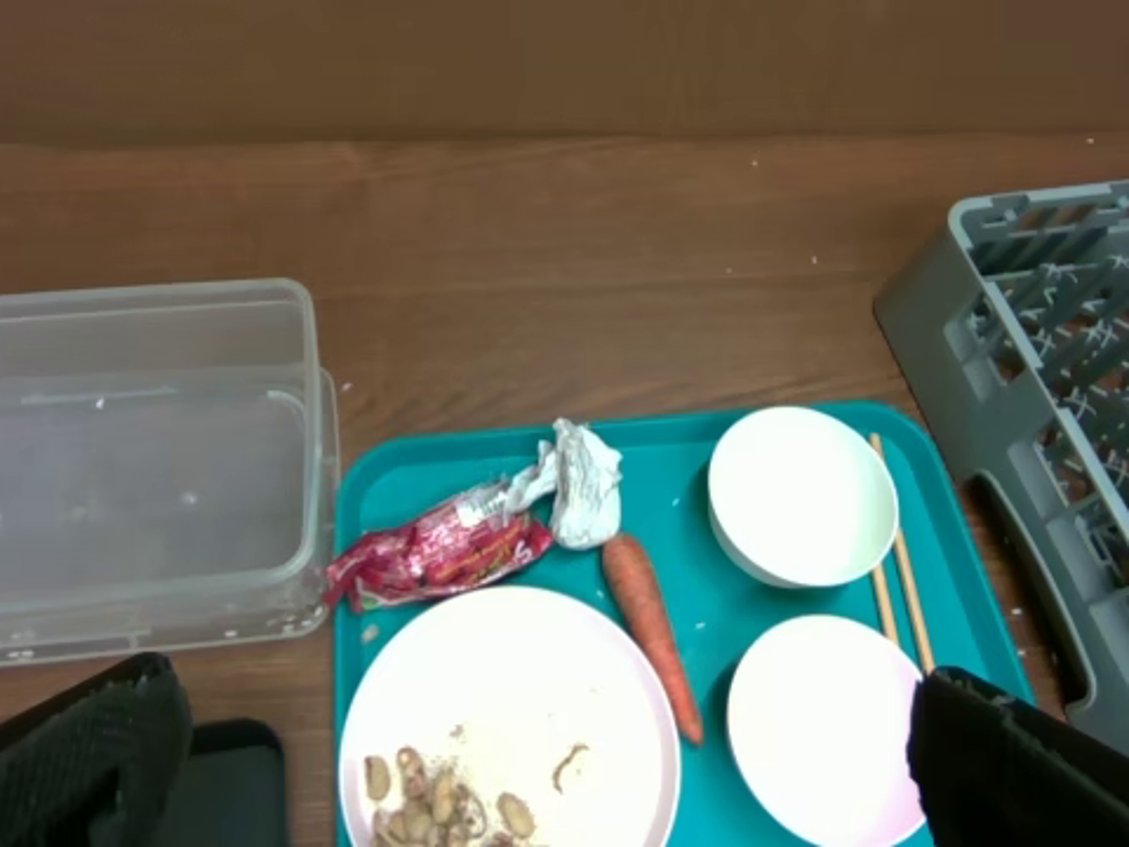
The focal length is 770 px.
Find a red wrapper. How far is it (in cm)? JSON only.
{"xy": [445, 554], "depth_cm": 46.7}
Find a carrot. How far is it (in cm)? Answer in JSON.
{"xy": [624, 556], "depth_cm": 46.9}
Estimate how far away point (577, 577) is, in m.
0.49
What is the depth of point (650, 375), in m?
0.56
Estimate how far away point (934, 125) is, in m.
0.70
